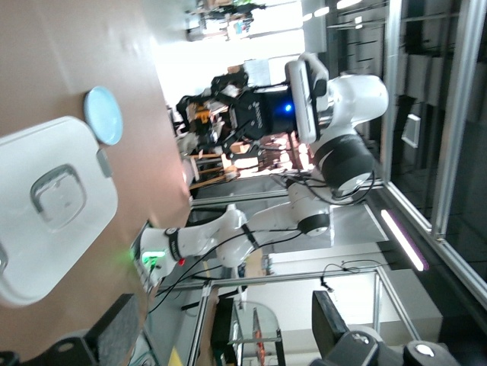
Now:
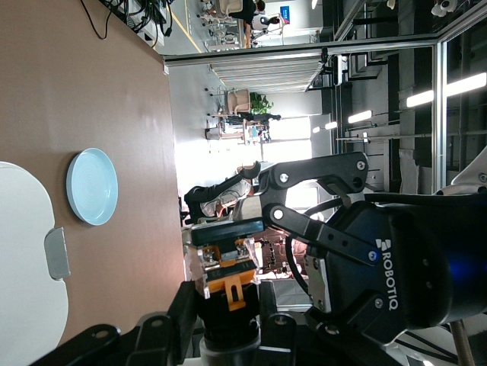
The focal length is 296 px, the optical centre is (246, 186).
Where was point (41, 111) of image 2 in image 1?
[56, 66]
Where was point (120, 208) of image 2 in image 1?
[125, 129]
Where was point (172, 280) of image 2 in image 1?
[174, 180]
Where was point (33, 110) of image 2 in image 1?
[51, 68]
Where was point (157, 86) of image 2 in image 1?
[132, 10]
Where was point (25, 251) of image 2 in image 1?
[90, 164]
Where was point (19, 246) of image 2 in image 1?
[86, 161]
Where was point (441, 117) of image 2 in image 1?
[395, 17]
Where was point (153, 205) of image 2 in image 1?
[149, 123]
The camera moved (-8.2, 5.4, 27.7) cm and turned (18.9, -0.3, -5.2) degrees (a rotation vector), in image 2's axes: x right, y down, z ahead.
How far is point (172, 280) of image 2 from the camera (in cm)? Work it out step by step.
In image 1: (174, 180)
Lens distortion: small
Without the rotation = (174, 180) rotated by (-18.9, 0.3, 5.2) degrees = (169, 274)
Disparity in y = 274 - 280 = -6 px, too small to triangulate
Estimated depth ≈ 126.6 cm
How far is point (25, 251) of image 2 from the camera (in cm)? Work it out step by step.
In image 1: (90, 164)
Lens distortion: small
Without the rotation = (90, 164) rotated by (-18.9, 0.3, 5.2) degrees = (87, 249)
Disparity in x = 87 - 25 = 62 px
Pixels from centre = 87 - 246 = -159 px
Depth = (focal length × move right - pixels from centre × move ahead) / disparity = (296 × (-8.2) - (-159) × 27.7) / 62 = (-2427.2 - (-4404.3)) / 62 = 1977.1 / 62 = 31.9 cm
